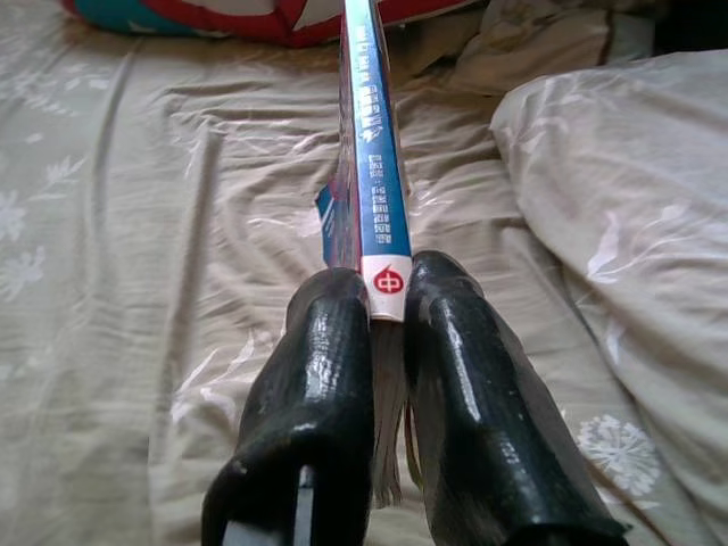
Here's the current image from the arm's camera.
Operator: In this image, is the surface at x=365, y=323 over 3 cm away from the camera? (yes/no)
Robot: Yes
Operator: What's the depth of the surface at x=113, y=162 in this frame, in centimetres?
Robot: 57.5
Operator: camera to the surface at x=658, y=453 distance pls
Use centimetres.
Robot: 32.5
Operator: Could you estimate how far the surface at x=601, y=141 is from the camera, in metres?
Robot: 0.434
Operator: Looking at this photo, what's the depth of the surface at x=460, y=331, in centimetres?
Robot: 6.5
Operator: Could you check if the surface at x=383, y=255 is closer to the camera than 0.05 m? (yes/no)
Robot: No
